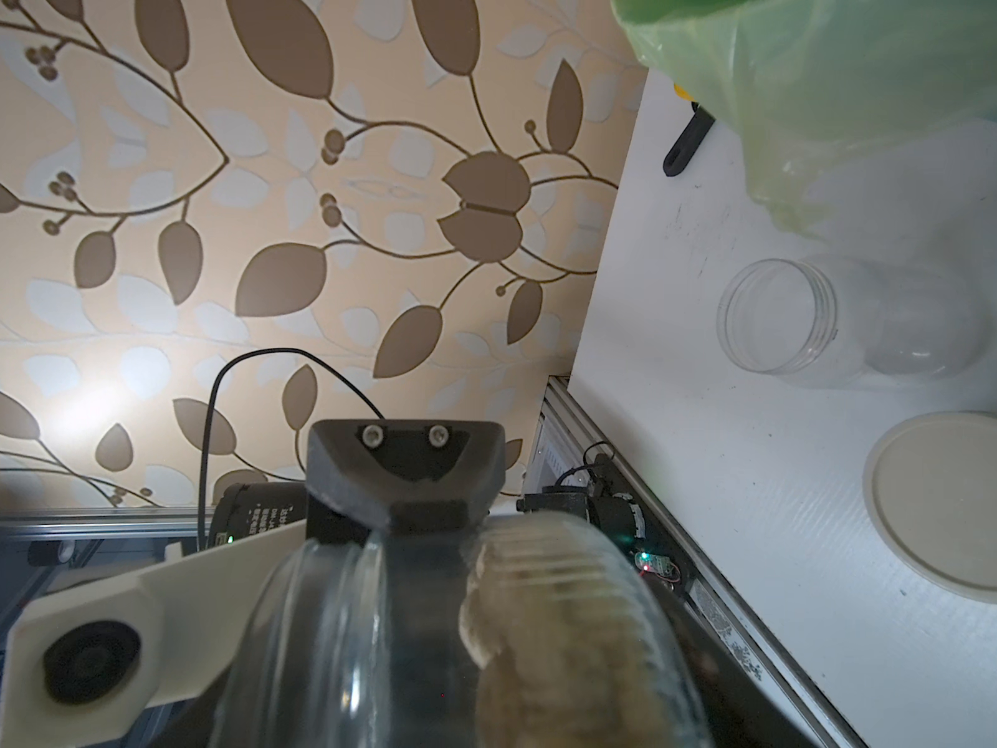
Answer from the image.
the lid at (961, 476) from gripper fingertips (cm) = 24.9
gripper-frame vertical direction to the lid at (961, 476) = down
